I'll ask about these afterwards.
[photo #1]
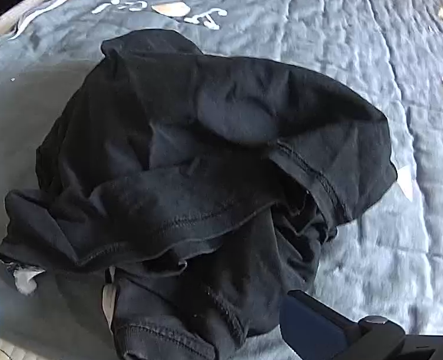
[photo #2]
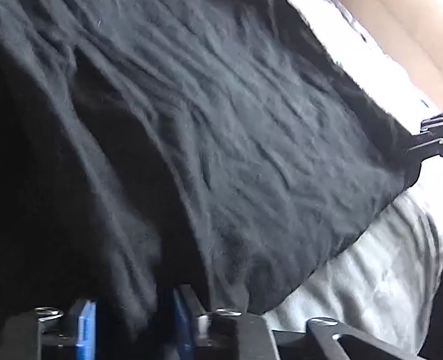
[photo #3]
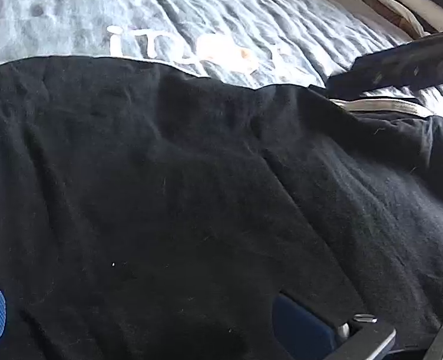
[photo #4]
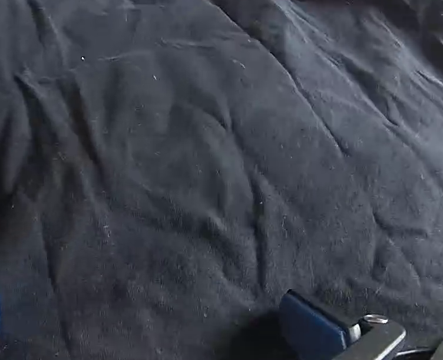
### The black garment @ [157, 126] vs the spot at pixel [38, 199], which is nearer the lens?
spot at pixel [38, 199]

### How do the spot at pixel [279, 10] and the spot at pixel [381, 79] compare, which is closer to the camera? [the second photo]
spot at pixel [279, 10]

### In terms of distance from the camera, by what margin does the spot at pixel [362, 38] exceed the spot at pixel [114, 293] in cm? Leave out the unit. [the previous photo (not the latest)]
39.5

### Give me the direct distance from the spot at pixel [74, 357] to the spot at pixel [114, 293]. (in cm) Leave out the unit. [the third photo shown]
3.2

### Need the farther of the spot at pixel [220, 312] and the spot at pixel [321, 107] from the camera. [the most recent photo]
spot at pixel [321, 107]

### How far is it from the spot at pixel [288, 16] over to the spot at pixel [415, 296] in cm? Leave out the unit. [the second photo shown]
34.7

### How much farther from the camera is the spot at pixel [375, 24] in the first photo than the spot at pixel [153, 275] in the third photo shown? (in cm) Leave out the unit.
65.3

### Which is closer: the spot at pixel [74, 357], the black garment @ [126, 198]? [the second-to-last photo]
spot at pixel [74, 357]

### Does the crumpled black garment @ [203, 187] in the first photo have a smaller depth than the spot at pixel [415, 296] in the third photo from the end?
yes

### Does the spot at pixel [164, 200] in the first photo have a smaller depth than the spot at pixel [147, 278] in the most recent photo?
no

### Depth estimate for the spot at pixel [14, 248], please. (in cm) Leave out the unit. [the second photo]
14.1

